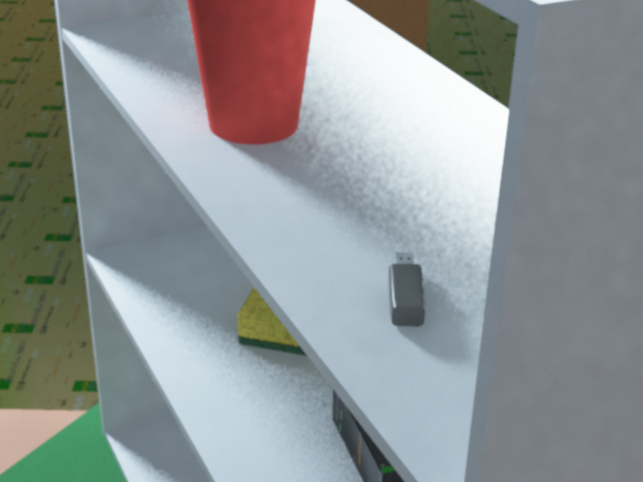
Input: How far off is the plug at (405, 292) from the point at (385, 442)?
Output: 82 mm
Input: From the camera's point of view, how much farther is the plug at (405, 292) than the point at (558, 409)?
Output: 122 mm
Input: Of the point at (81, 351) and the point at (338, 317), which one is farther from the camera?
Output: the point at (81, 351)
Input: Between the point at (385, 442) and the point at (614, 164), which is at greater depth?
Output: the point at (385, 442)
